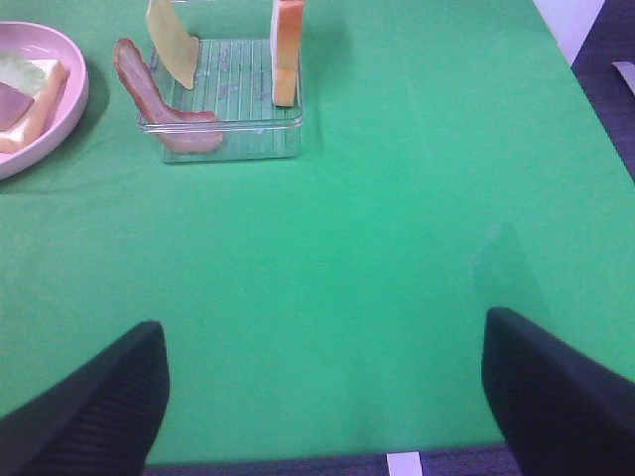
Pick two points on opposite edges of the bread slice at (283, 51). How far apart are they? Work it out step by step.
True size: about 2.5 cm
Opposite edges: (270, 51), (299, 53)
Apparent size = sqrt((299 - 270)^2 + (53 - 51)^2) = 29 px
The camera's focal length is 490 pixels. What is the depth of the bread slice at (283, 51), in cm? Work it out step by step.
Distance from the camera = focal length * true size / apparent size = 490 * 2.5 / 29 = 42.2 cm
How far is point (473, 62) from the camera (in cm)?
51.4
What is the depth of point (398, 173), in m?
0.431
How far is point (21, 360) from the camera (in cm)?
33.9
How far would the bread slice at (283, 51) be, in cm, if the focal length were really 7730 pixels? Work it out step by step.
Distance from the camera = focal length * true size / apparent size = 7730 * 2.5 / 29 = 666.4 cm
